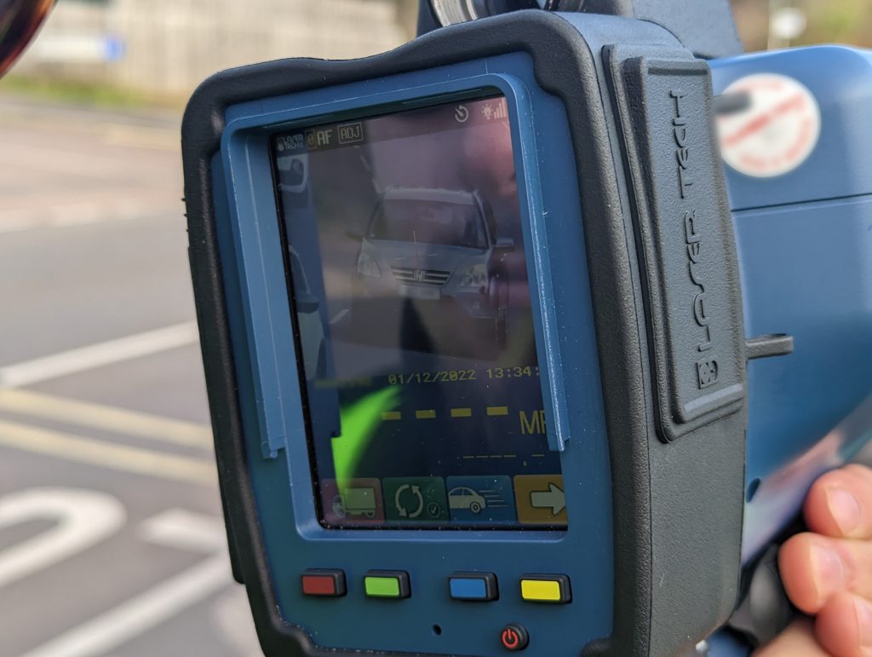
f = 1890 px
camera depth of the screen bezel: 46.1 cm.
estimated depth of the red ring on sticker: 45.6 cm.
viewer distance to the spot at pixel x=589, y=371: 41.4 cm.
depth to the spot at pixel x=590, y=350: 41.4 cm.
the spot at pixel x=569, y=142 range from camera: 40.9 cm.
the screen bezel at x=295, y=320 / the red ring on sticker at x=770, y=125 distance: 12.4 cm.
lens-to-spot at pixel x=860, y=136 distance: 45.4 cm.
